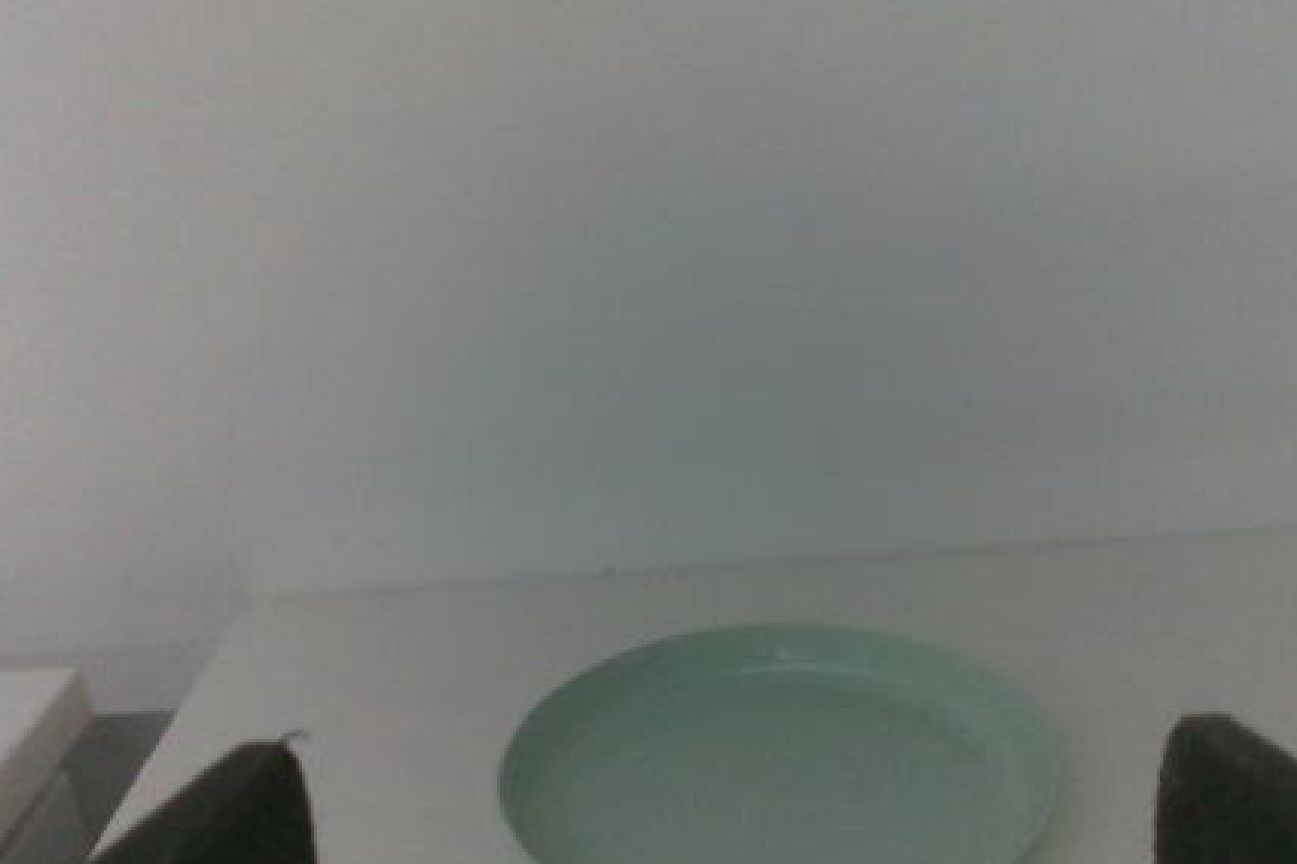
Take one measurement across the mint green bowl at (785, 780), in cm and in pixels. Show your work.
Actual size ≈ 18.0 cm
Opposite edges: (502, 798), (1051, 798)
Apparent size = 1051 - 502 = 549 px
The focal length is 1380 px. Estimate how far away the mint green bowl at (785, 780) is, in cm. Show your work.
Distance from the camera = focal length · actual size / apparent size = 1380 · 18.0 / 549 = 45.2 cm
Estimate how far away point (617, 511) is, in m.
0.64
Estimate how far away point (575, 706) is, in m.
0.52
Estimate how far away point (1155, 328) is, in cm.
61.9
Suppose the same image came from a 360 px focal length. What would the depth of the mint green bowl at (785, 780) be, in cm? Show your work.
Distance from the camera = focal length · actual size / apparent size = 360 · 18.0 / 549 = 11.8 cm
